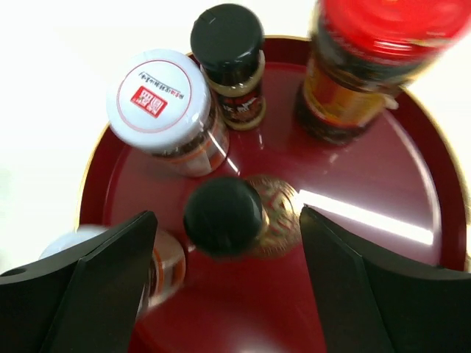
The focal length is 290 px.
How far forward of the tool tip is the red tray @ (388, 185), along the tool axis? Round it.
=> 6 centimetres along the approach axis.
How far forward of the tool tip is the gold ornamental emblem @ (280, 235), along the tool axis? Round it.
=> 4 centimetres along the approach axis.
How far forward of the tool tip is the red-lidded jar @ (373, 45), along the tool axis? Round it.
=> 3 centimetres along the approach axis.
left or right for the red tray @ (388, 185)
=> Right, no doubt.
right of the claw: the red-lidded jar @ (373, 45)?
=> yes
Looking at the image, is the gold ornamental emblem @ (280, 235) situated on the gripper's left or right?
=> My answer: right.
